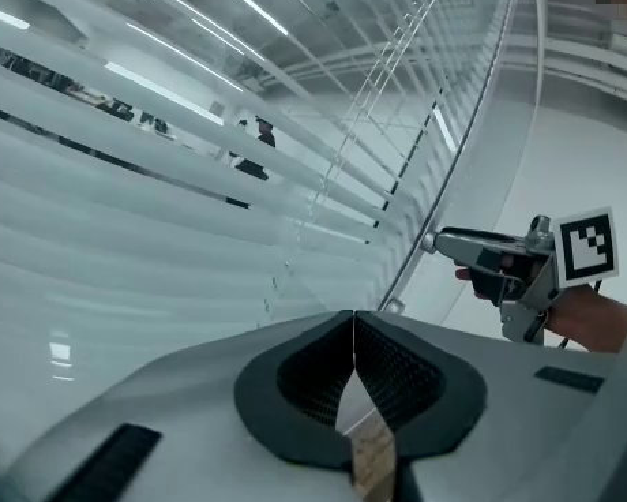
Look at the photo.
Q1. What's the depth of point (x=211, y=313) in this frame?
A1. about 151 millimetres

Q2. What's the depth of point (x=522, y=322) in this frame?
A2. about 152 millimetres

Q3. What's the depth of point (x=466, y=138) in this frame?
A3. about 214 millimetres

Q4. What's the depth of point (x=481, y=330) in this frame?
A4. about 1013 millimetres

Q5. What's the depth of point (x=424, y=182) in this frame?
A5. about 238 millimetres

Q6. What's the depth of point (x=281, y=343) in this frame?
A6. about 80 millimetres

